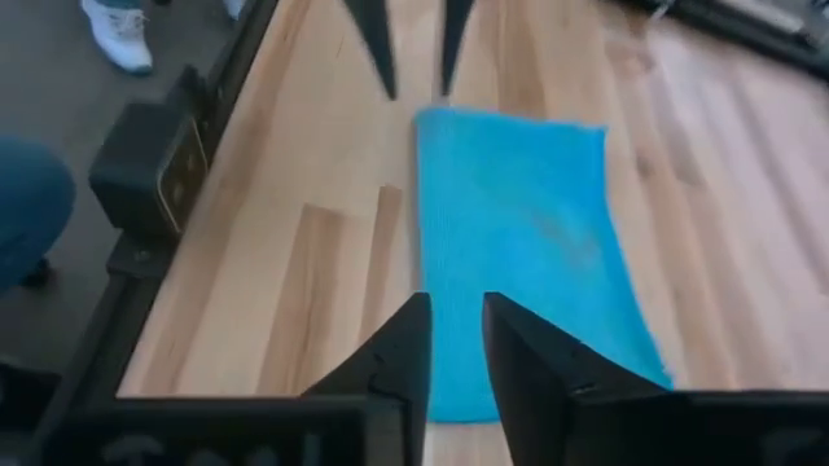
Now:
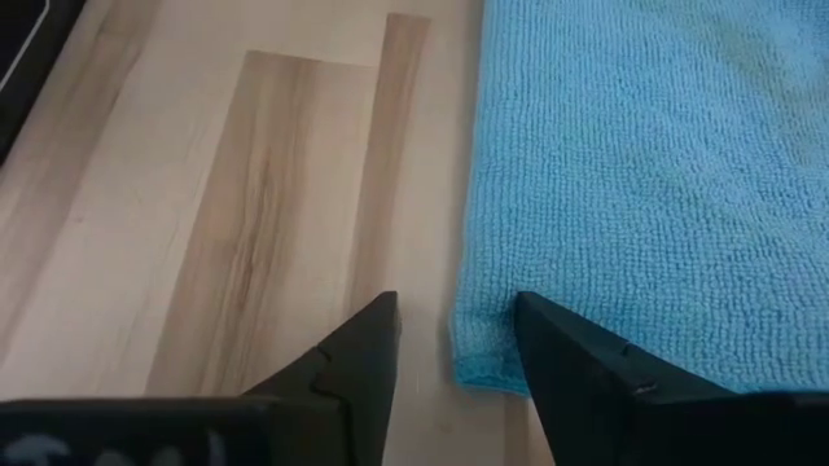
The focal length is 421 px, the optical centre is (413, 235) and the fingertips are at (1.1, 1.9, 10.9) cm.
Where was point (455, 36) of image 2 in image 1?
[408, 203]
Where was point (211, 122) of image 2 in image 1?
[286, 246]
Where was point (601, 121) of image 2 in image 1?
[482, 261]
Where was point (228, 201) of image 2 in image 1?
[296, 292]
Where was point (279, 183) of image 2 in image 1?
[322, 282]
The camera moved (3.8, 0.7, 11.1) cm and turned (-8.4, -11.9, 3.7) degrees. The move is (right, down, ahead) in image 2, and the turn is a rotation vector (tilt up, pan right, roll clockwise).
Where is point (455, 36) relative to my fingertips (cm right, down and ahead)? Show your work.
Match in image 1: (408, 203)
Lens distortion: small
With the camera's turn undone = (408, 203) rotated by (8.4, 11.9, -3.7) degrees = (493, 136)
Shift in y = 136 − 36 = 100 px
Pixels from centre = 136 − 235 = -99 px
Depth = (focal length × move down − pixels from centre × move ahead) ÷ shift = (421 × 0.7 − (-99) × 11.1) ÷ 100 = (294.7 − (-1098.9)) ÷ 100 = 1393.6 ÷ 100 = 13.9 cm
Right of the camera = (x − centre x) × depth ÷ focal length = (455 − 413) × 13.9 ÷ 421 = 1.4 cm
Down from the camera = (y − centre y) × depth ÷ focal length = (36 − 235) × 13.9 ÷ 421 = -6.6 cm
Offset = (right, down, depth) − fingertips = (1.4, -6.6, 13.9) − (1.1, 1.9, 10.9) = (0.3, -8.5, 3.0) cm
Between the fingers? no
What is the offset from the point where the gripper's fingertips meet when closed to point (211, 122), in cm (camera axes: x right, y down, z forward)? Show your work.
Match in image 1: (286, 246)
Lens distortion: small
With the camera's turn undone = (286, 246) rotated by (8.4, 11.9, -3.7) degrees = (376, 190)
Shift in x = 376 − 211 = 165 px
Pixels from centre = 376 − 413 = -37 px
Depth = (focal length × move right − pixels from centre × move ahead) ÷ shift = (421 × 3.8 − (-37) × 11.1) ÷ 165 = (1599.8 − (-410.7)) ÷ 165 = 2010.5 ÷ 165 = 12.2 cm
Right of the camera = (x − centre x) × depth ÷ focal length = (211 − 413) × 12.2 ÷ 421 = -5.9 cm
Down from the camera = (y − centre y) × depth ÷ focal length = (122 − 235) × 12.2 ÷ 421 = -3.3 cm
Offset = (right, down, depth) − fingertips = (-5.9, -3.3, 12.2) − (1.1, 1.9, 10.9) = (-7.0, -5.2, 1.3) cm
Between the fingers? no
